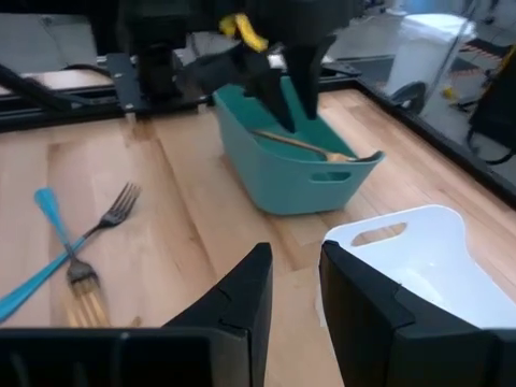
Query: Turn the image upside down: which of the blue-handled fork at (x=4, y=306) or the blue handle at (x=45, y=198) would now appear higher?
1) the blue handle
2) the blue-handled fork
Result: 2)
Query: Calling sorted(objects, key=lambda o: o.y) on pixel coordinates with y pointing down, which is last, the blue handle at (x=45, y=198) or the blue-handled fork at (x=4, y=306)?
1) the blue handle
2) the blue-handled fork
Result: 2)
